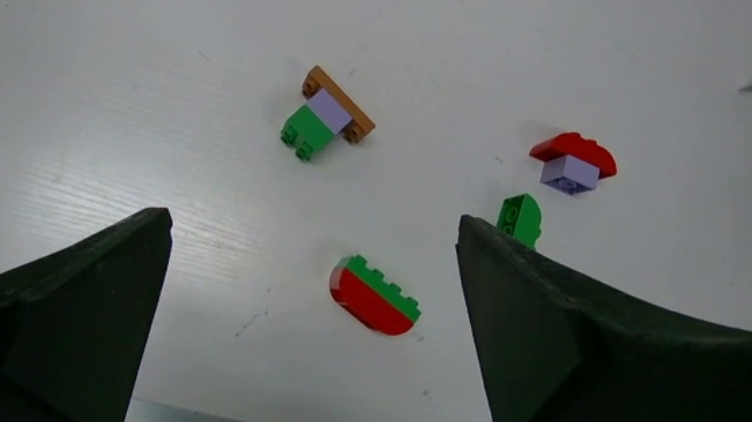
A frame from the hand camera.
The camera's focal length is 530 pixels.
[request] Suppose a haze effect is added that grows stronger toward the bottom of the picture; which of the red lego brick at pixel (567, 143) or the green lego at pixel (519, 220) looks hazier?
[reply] the green lego
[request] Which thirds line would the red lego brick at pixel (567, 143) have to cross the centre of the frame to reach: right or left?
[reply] left
